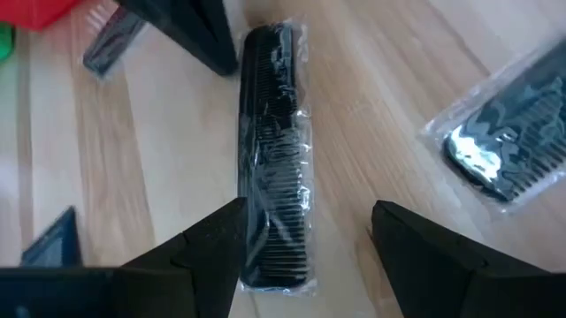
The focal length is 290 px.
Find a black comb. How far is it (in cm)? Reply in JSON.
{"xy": [270, 175], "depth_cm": 12.8}
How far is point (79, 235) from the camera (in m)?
0.16
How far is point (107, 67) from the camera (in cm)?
19.2
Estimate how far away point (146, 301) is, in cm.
4.2
